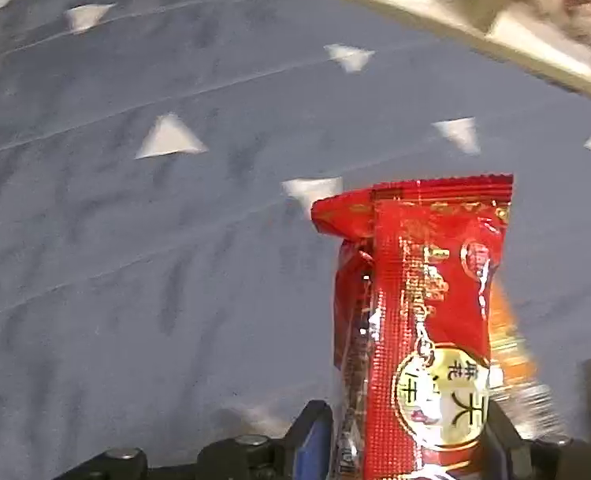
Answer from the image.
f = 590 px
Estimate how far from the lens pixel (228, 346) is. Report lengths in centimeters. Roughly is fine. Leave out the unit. 30
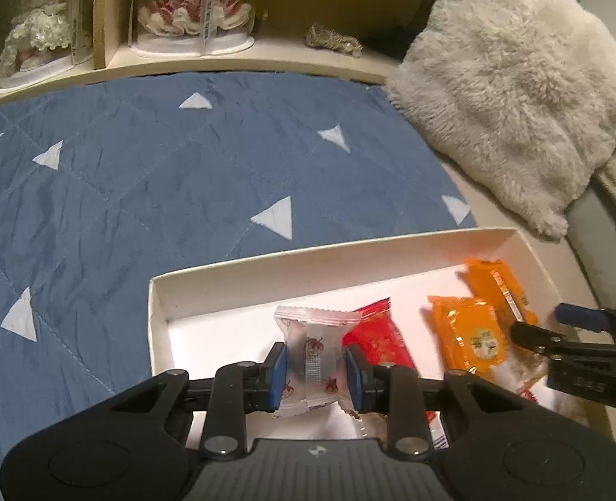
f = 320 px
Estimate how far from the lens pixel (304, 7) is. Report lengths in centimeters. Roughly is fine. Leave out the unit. 54
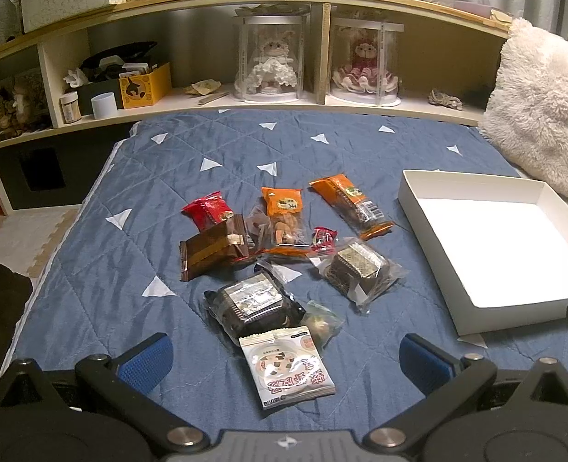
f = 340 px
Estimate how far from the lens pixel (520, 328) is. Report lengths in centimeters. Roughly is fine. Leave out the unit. 33
